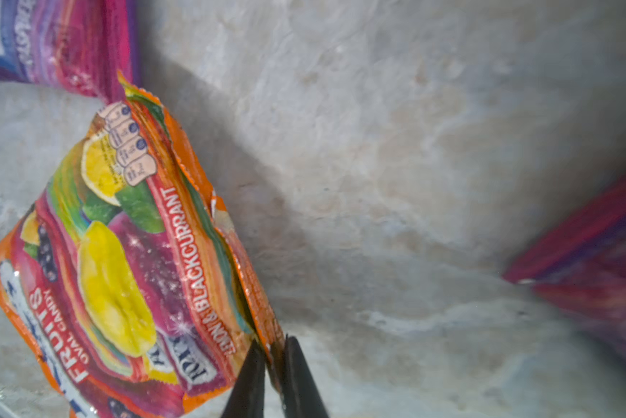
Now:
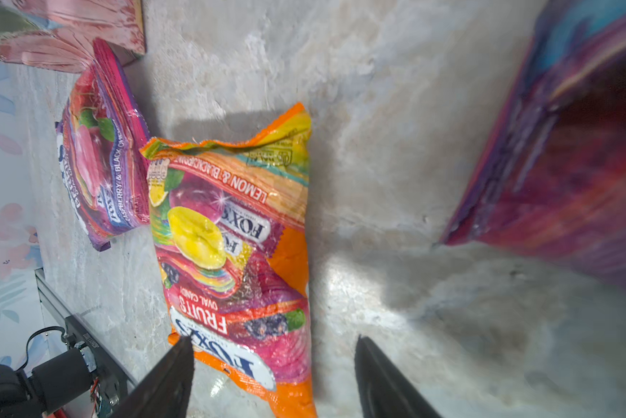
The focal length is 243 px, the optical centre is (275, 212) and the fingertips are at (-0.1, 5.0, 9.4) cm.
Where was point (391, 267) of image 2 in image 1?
[422, 279]
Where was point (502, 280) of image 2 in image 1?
[509, 316]
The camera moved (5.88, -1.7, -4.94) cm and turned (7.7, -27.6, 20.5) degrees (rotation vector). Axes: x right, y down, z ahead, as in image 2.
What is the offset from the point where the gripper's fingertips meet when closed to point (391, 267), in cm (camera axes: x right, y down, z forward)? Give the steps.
Match in image 1: (422, 279)
Lens distortion: small
Corrected for the turn = (422, 279) rotated by (-7.7, 27.6, -20.5) degrees = (733, 245)
Shift in x = 733 − 391 = 342 px
Pixels from centre = 733 − 275 = 458 px
Depth = (focal length × move right − pixels from centre × move ahead) ÷ shift = (243 × 5.88 − 458 × (-4.94)) ÷ 342 = (1428.84 − (-2262.52)) ÷ 342 = 3691.36 ÷ 342 = 10.8 cm
Right of the camera ≈ 5.2 cm
Down from the camera ≈ 2.3 cm
Offset = (right, down, depth) − fingertips = (5.2, 2.3, 10.8) − (-0.1, 5.0, 9.4) = (5.3, -2.7, 1.4) cm
Between the fingers? no
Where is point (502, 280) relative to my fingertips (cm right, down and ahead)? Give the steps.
Match in image 1: (509, 316)
Lens distortion: small
Corrected for the turn = (509, 316) rotated by (-7.7, 27.6, -20.5) degrees = (1179, 268)
Shift in x = 1179 − 502 = 677 px
Pixels from centre = 1179 − 275 = 904 px
Depth = (focal length × move right − pixels from centre × move ahead) ÷ shift = (243 × 5.88 − 904 × (-4.94)) ÷ 677 = (1428.84 − (-4465.76)) ÷ 677 = 5894.6 ÷ 677 = 8.7 cm
Right of the camera ≈ 8.2 cm
Down from the camera ≈ 2.3 cm
Offset = (right, down, depth) − fingertips = (8.2, 2.3, 8.7) − (-0.1, 5.0, 9.4) = (8.3, -2.7, -0.7) cm
Between the fingers? no
